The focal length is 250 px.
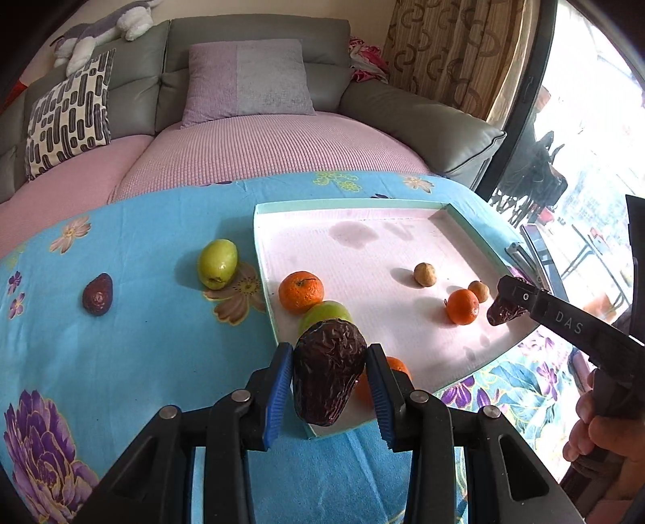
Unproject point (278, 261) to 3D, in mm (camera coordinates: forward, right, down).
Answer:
(242, -48, -23)

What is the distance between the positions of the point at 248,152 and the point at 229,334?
368mm

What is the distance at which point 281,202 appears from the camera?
0.851 feet

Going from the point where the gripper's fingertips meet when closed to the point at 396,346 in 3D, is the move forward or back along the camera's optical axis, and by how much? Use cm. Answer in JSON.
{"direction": "forward", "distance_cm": 7.0}

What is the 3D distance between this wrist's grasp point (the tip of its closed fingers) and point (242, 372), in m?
0.079

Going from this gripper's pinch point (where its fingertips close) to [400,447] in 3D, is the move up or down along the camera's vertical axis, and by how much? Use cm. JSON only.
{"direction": "down", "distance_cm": 2.0}

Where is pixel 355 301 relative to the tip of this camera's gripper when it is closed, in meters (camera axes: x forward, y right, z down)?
(0.094, 0.027, -0.019)

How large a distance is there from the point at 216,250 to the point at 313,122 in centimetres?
54.4

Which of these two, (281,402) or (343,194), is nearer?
(281,402)

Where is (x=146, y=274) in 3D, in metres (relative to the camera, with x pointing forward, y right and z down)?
(0.204, -0.184, -0.010)

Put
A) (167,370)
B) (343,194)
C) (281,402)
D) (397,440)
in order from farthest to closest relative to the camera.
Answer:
1. (343,194)
2. (167,370)
3. (281,402)
4. (397,440)

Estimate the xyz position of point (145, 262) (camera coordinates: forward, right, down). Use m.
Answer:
(0.212, -0.193, -0.024)

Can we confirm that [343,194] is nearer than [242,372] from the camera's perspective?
No

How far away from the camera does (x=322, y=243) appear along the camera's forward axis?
26.9cm

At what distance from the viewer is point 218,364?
16.8 cm

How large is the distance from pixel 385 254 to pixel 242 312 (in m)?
0.168

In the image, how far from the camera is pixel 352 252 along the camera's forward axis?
267 mm

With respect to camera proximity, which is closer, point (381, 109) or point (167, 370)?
point (167, 370)

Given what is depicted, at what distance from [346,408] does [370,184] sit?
13.58 inches

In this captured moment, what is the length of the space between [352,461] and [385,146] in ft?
2.052

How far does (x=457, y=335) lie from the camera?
0.217m

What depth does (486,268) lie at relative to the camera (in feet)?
0.962

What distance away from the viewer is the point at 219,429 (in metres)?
0.061

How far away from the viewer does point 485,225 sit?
1.265ft

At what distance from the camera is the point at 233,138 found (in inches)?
17.20

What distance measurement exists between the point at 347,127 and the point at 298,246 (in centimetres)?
51.0

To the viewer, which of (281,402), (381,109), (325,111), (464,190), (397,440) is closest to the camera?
(397,440)
